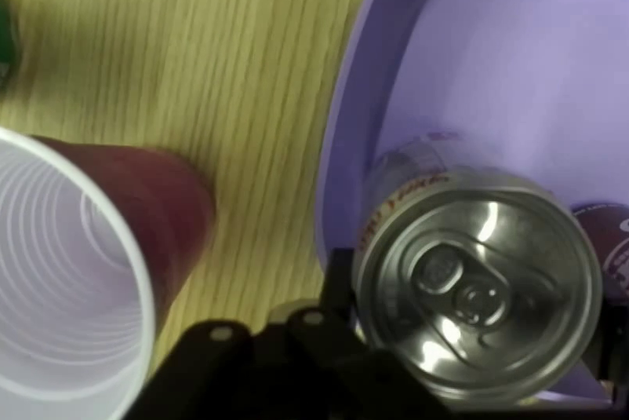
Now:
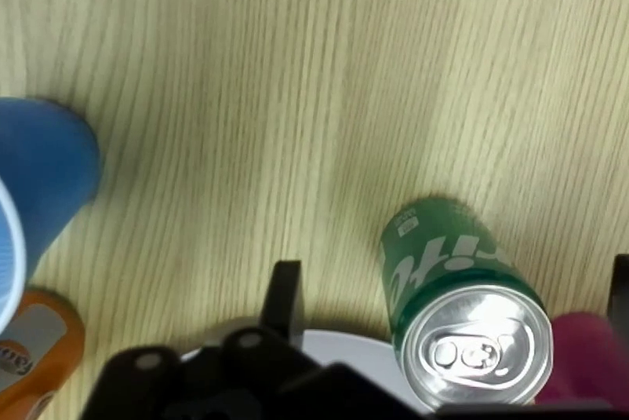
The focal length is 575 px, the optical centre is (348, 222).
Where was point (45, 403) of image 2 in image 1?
out of view
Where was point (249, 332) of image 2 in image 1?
on the gripper
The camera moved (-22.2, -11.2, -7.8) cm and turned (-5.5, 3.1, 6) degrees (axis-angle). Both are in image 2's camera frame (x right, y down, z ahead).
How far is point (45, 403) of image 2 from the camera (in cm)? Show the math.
In image 1: out of view, so can't triangulate
Estimated depth: about 26.6 cm
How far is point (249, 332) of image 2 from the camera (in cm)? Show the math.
In image 1: it moves with the camera, so can't triangulate
Estimated depth: about 11.8 cm
